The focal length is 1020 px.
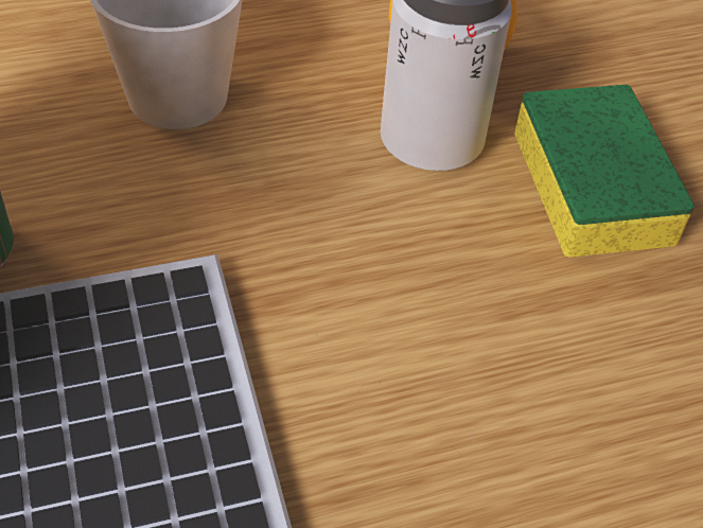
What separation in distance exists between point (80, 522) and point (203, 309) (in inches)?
4.61

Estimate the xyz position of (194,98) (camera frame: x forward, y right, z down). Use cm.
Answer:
(57.7, -8.8, -9.3)

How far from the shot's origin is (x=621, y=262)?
0.546 metres

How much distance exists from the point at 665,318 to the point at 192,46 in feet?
0.930

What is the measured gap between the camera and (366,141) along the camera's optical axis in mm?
597

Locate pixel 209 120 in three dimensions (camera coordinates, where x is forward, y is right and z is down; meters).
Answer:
(0.601, -0.083, -0.084)

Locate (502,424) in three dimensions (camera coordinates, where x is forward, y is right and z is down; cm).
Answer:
(47.6, 7.0, 7.5)

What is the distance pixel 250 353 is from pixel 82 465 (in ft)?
0.327

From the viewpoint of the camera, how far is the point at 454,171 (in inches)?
23.01

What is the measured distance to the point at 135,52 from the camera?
1.787 ft

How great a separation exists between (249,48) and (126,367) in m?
0.261

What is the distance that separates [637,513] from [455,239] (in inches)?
6.87

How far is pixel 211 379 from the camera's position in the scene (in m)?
0.464

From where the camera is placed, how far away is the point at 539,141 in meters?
0.567

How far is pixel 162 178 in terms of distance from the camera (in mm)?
569

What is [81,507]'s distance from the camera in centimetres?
41.9

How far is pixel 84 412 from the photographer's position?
449 millimetres
